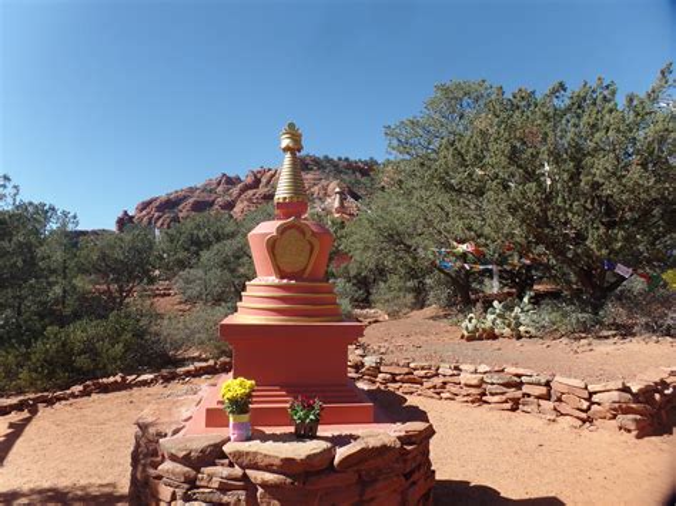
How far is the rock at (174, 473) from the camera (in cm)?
439.8
